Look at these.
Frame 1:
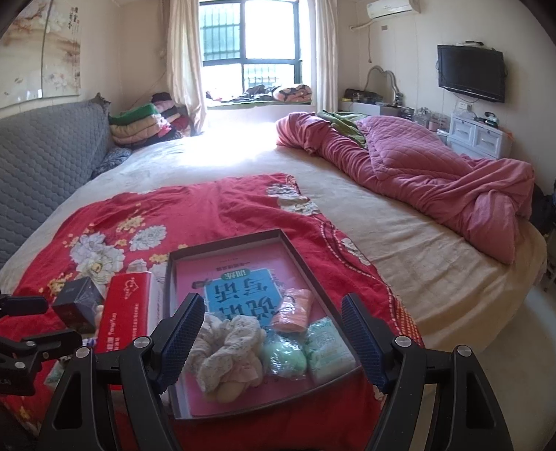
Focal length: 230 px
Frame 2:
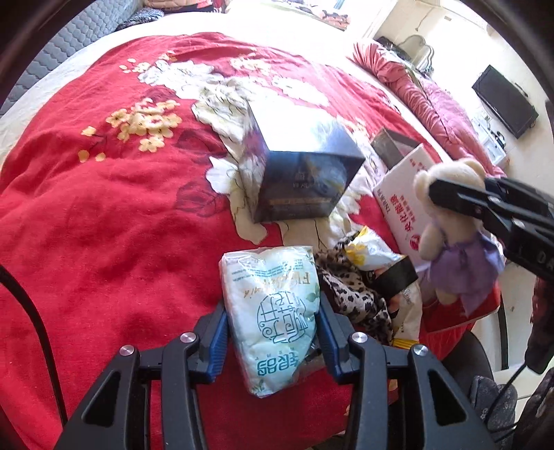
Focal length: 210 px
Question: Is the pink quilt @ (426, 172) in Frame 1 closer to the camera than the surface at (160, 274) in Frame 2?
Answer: nope

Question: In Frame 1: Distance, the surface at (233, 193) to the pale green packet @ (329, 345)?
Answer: 51.5 centimetres

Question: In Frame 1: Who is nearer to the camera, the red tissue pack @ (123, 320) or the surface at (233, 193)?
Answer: the red tissue pack @ (123, 320)

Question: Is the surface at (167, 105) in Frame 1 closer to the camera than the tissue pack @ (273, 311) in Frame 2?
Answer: nope

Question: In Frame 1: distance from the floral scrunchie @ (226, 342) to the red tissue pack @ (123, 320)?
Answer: 12.7 centimetres

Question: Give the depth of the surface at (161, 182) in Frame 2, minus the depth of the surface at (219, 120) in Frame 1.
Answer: -249.8 centimetres

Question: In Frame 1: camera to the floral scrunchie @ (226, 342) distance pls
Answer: 20.0 centimetres

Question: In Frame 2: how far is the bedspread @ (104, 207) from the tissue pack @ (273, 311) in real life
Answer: 13.8 centimetres

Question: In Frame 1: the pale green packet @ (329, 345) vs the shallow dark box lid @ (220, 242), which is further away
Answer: the shallow dark box lid

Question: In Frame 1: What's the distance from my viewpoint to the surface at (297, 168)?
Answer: 87.5 centimetres

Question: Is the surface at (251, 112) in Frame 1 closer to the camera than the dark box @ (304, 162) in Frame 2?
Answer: nope

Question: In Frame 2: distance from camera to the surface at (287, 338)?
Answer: 8.8 centimetres

